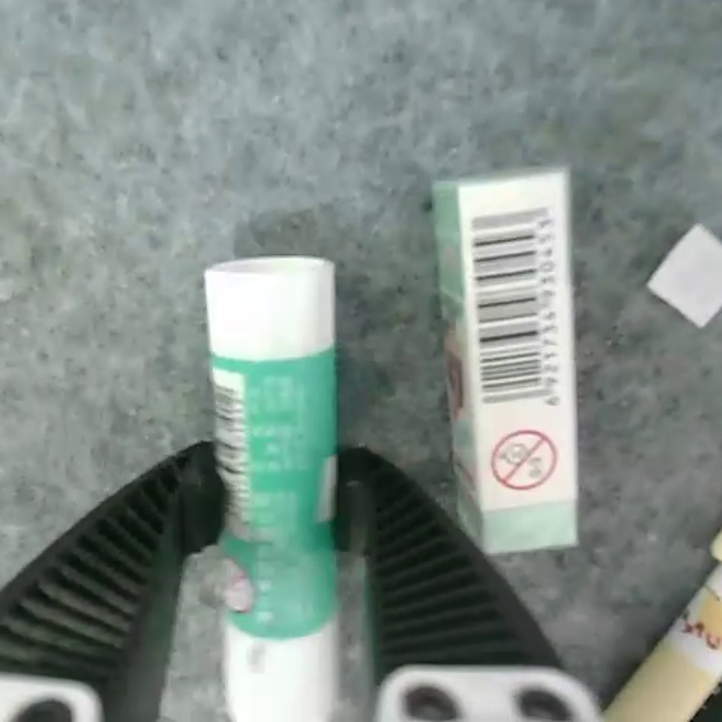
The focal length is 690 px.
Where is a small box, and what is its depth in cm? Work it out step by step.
Pixel: (509, 357)
Edge pixels: (500, 175), (525, 550)
Apparent span = sqrt((525 - 500)^2 + (550 - 175)^2) = 376 px
Real span: about 5.9 cm
Distance = focal length * real span / apparent span = 690 * 5.9 / 376 = 10.8 cm
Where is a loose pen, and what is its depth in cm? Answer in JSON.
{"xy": [699, 630], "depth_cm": 12.4}
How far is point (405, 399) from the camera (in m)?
0.122
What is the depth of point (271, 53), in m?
0.106
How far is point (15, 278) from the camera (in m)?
0.119
